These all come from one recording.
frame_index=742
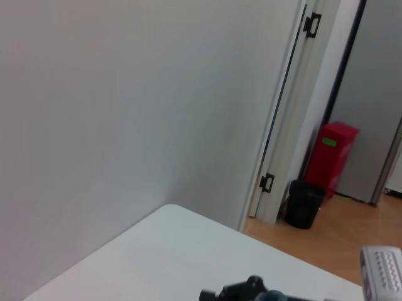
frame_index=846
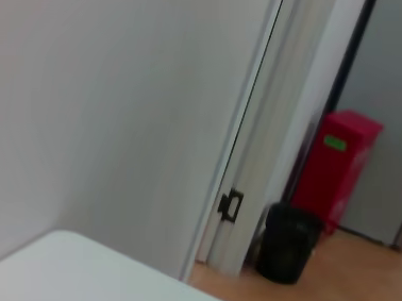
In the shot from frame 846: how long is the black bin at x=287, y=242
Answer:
About 29 cm
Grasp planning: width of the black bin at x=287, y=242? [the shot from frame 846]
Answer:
About 19 cm
